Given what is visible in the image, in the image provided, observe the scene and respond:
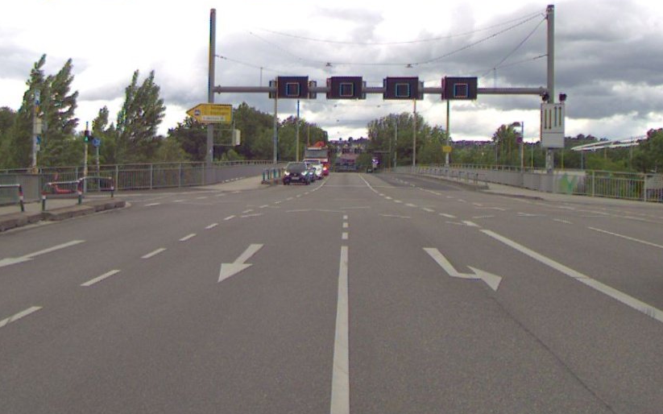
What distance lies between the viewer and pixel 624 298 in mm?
9857

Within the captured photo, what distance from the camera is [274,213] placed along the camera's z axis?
2254 cm

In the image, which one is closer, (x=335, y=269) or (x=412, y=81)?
(x=335, y=269)

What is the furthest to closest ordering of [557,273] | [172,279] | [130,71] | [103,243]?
[130,71] > [103,243] > [557,273] > [172,279]

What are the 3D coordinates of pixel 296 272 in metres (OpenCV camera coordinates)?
(-0.52, 0.86, 11.10)

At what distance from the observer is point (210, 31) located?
1842 inches

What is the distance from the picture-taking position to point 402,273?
11.2 meters

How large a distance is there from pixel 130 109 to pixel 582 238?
1154 inches

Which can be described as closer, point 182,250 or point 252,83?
point 182,250

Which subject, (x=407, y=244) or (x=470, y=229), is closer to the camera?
(x=407, y=244)

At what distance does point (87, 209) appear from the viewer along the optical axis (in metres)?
22.4

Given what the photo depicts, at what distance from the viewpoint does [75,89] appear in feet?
140

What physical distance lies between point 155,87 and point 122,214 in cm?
2147

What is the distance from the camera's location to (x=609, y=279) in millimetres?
11419

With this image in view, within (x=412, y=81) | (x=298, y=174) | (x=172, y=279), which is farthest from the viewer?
(x=298, y=174)

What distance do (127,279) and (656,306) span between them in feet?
20.2

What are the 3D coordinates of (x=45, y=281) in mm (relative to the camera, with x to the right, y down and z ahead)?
(-3669, 930, 9859)

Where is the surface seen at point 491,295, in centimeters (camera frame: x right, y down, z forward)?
(175, 95, 948)

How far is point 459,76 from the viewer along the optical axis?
46462 millimetres

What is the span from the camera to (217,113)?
1852 inches

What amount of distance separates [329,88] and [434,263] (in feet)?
115

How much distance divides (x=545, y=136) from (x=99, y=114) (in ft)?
96.8

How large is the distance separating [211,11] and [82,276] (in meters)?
38.6
